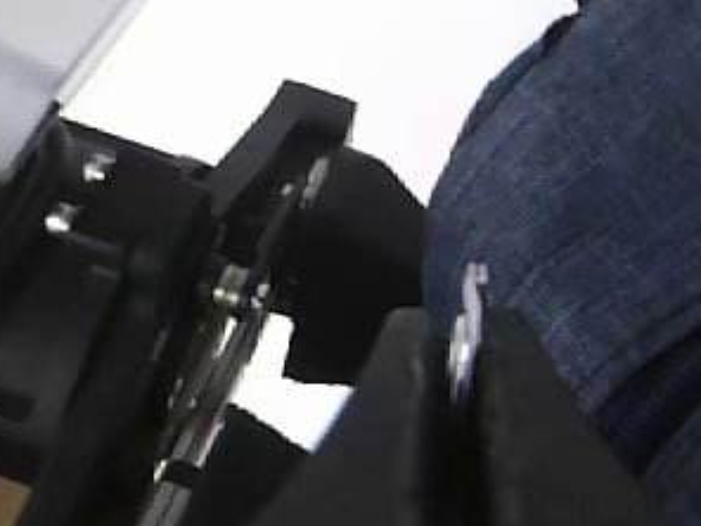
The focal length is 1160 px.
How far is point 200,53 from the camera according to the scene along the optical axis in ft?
2.131

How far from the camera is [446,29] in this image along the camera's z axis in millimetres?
542

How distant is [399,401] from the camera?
0.100 m

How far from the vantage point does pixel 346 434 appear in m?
0.096

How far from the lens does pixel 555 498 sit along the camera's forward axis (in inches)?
3.33

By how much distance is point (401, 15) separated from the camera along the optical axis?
1.863 ft

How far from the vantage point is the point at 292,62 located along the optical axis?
0.596m

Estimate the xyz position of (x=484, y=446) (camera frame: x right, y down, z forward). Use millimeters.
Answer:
(11, 15, 95)

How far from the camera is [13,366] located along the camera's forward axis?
0.199m

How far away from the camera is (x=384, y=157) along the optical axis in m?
0.515
